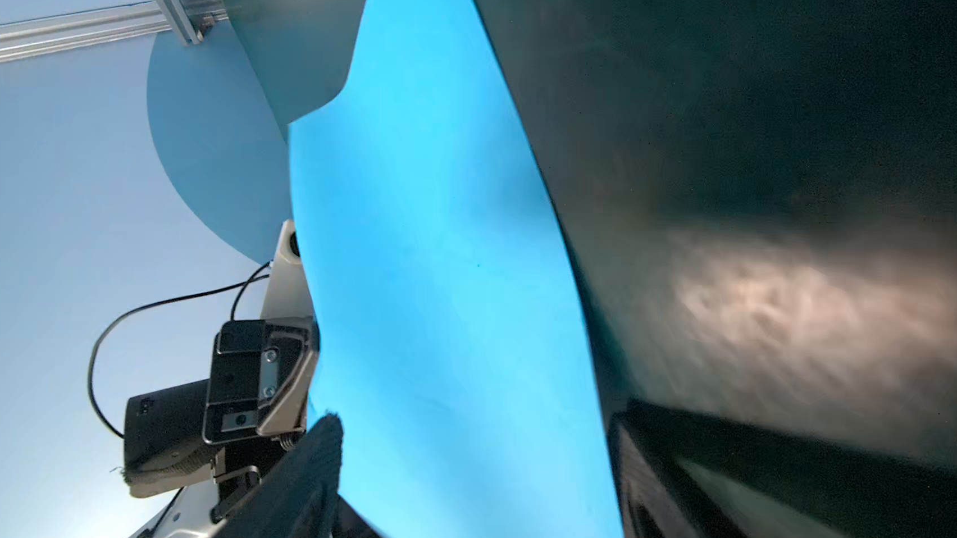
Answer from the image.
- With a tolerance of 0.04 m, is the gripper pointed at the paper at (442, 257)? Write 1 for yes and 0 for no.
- 1
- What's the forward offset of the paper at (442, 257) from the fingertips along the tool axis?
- The paper at (442, 257): 0.054 m.
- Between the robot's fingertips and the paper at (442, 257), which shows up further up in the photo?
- The paper at (442, 257) is further up in the photo.
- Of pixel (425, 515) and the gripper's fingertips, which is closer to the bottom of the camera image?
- Pixel (425, 515) is closer to the bottom edge than the gripper's fingertips.
